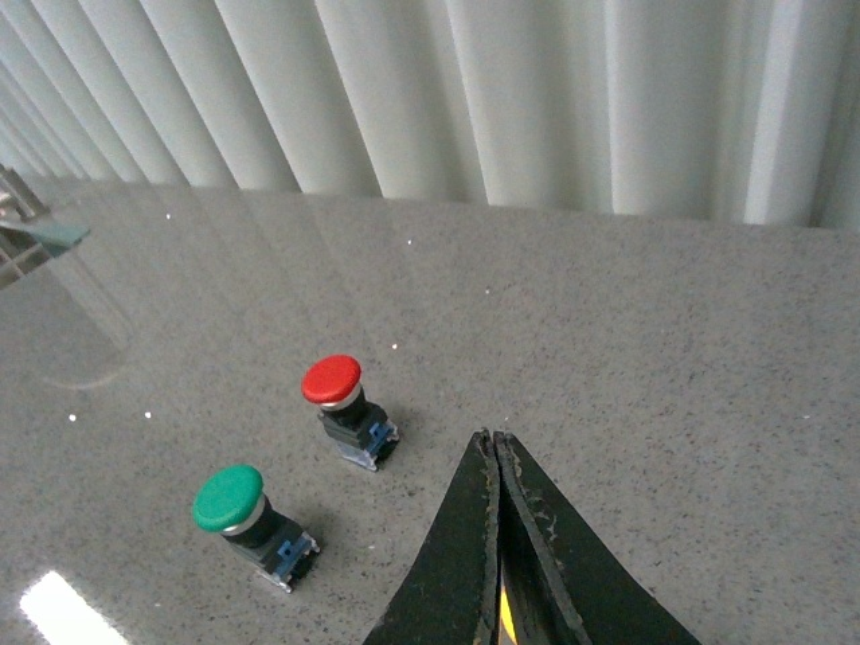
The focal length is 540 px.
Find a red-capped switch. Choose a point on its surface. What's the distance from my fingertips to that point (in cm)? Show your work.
Where the fingertips would meet: at (472, 449), depth ≈ 10.0 cm
Red-capped switch: at (359, 426), depth ≈ 33.1 cm
Forward = object depth - fingertip depth = 33.1 - 10.0 = 23.1 cm
Right of the fingertips ≈ -5.2 cm
Down from the fingertips ≈ 3.8 cm
Total distance = √(forward² + right² + down²) = √(23.1² + (-5.2)² + 3.8²) = 24.0 cm
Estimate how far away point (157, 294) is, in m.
0.621
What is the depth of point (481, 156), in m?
0.543
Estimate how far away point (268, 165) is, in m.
0.745
